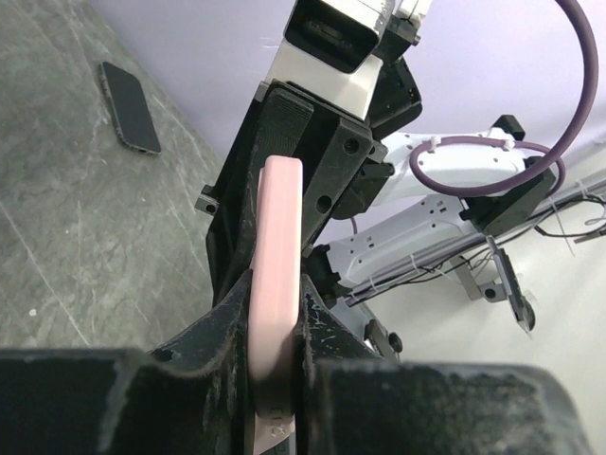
<question>I need to know: is the spot at [121, 76] over 10in from the camera?</question>
<answer>yes</answer>
<question>Need depth of the spot at [542, 191] from the camera. (Unit: inches) No need to be exact. Use a full sentence.</question>
<answer>From where the picture was taken, the spot at [542, 191] is about 18in away.</answer>
<question>depth of the spot at [303, 150]
(Unit: inches) No need to be exact. Use a full sentence.</question>
<answer>From the viewpoint of this photo, the spot at [303, 150] is 9in away.</answer>
